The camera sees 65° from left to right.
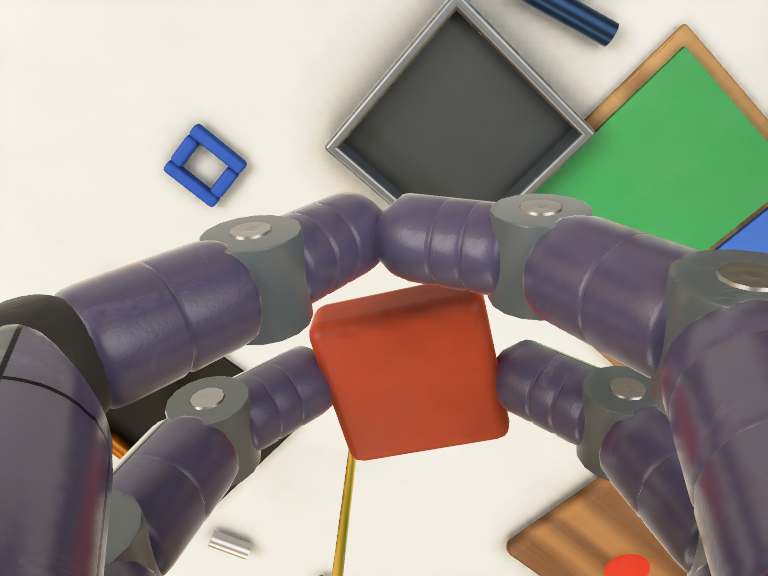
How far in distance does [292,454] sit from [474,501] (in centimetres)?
18.2

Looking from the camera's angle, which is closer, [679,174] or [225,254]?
[225,254]

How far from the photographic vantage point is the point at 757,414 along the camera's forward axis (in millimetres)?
61

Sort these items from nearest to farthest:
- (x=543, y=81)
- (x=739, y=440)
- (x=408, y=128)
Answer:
(x=739, y=440) < (x=543, y=81) < (x=408, y=128)

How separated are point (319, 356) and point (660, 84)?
0.36m

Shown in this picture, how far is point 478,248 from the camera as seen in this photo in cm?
11.6

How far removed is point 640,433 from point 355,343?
2.63 inches

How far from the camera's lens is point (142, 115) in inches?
17.22

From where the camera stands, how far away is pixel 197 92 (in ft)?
1.41

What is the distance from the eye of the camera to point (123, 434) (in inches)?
22.14

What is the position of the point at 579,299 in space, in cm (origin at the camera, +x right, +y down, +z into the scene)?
(3.2, 0.2, 10.0)

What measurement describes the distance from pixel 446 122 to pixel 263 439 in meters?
0.33

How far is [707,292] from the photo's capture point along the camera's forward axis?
0.266ft

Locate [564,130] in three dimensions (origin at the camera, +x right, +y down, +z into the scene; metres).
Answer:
(0.126, -0.110, 0.425)

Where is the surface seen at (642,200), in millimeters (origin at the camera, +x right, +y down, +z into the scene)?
(188, -64, 441)

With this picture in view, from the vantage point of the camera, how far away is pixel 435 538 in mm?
615

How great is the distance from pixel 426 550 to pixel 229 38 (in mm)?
509

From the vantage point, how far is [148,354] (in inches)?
3.70

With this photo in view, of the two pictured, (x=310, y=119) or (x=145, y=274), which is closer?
(x=145, y=274)

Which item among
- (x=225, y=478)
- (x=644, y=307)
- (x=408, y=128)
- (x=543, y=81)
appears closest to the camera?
(x=644, y=307)

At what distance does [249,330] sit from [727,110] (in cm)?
41.7

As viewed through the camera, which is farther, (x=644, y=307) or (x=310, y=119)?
(x=310, y=119)

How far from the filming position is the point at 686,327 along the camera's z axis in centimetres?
8.1
